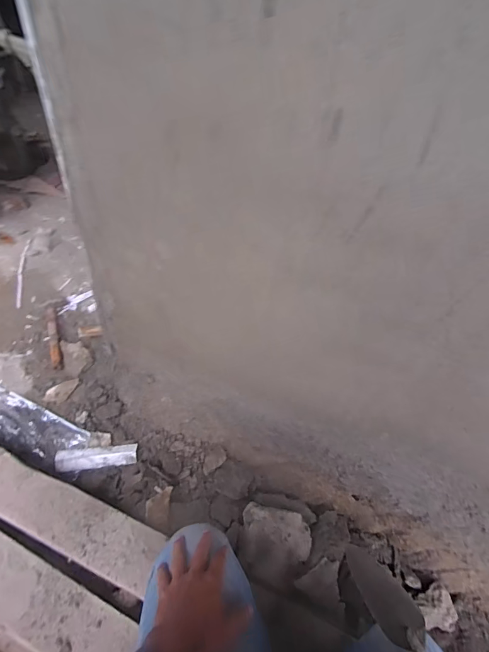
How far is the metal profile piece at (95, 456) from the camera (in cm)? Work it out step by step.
Edges: (54, 462), (137, 455)
Real size ≈ 22.6 cm
Size in the image = √((137 - 54)² + (462 - 455)²) = 83 px
Focal length ≈ 370 px
Distance from the camera = focal length × real size / size in the image = 370 × 22.6 / 83 = 100.7 cm
